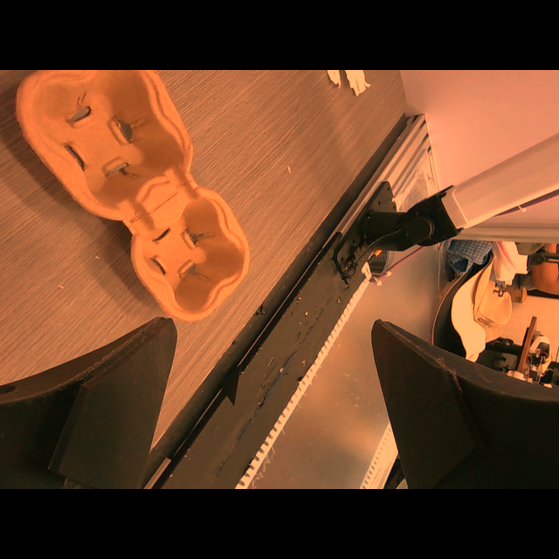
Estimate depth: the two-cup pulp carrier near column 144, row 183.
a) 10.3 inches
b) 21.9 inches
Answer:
a)
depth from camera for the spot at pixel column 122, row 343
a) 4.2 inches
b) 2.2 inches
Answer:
a)
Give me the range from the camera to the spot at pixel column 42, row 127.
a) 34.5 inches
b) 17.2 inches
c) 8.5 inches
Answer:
c)
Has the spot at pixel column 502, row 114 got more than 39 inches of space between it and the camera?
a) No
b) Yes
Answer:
a)
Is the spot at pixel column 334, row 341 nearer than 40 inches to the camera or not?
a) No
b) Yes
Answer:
b)
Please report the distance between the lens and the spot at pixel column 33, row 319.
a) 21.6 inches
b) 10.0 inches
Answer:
b)
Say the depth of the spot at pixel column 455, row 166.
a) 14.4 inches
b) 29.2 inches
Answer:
b)
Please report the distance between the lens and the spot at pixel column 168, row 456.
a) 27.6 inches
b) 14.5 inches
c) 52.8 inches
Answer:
b)
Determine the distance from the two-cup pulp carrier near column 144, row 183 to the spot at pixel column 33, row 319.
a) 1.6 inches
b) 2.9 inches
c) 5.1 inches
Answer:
c)
